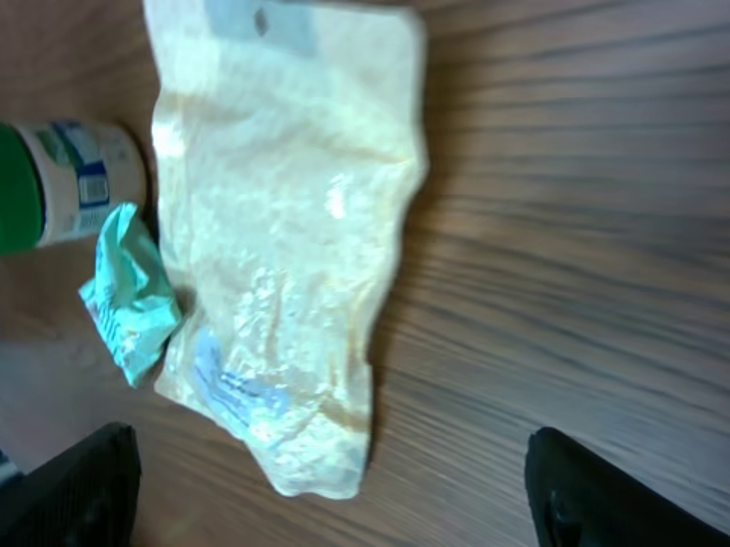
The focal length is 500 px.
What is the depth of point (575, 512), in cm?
7.6
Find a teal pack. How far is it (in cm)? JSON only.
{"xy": [126, 295], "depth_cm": 27.2}
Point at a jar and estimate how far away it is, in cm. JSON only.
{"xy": [35, 177], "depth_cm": 23.5}
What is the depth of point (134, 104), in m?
0.279
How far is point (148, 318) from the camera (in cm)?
26.7
